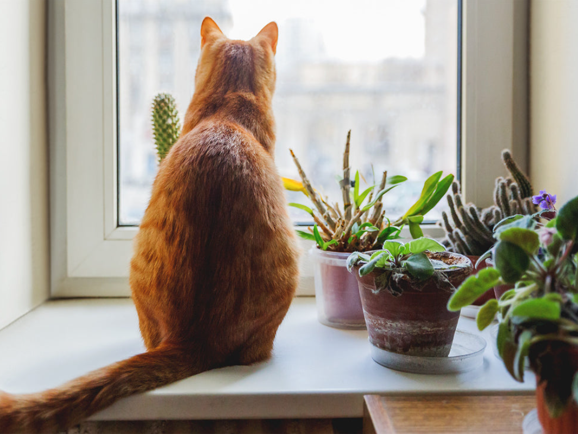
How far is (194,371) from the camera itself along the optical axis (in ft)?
1.93

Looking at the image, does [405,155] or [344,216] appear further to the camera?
[405,155]

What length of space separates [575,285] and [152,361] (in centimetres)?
43

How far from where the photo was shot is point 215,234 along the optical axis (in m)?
0.59

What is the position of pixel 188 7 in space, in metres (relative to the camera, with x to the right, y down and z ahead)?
(-0.20, -0.42, 0.99)

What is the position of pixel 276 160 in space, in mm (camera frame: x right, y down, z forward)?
(-25, -115, 1011)

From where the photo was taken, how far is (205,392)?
21.8 inches

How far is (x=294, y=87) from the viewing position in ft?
3.33

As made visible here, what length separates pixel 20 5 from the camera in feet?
2.62

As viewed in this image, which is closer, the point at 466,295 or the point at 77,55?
the point at 466,295

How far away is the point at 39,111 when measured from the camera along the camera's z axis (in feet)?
2.88

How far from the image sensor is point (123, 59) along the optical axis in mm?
970

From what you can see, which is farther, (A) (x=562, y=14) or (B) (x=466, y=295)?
(A) (x=562, y=14)

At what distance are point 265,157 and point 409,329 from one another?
29 cm

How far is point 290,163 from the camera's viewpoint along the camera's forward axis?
1.03m

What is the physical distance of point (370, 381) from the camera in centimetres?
59

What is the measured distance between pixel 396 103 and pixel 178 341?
678 mm

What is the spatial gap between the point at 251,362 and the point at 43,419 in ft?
0.81

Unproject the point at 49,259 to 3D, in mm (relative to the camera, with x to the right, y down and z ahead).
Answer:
(-454, 81, 927)

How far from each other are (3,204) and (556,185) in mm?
918

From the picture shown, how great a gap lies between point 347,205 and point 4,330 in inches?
22.6

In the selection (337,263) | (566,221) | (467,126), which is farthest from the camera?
(467,126)

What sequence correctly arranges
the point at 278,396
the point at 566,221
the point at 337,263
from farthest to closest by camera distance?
the point at 337,263 > the point at 278,396 > the point at 566,221
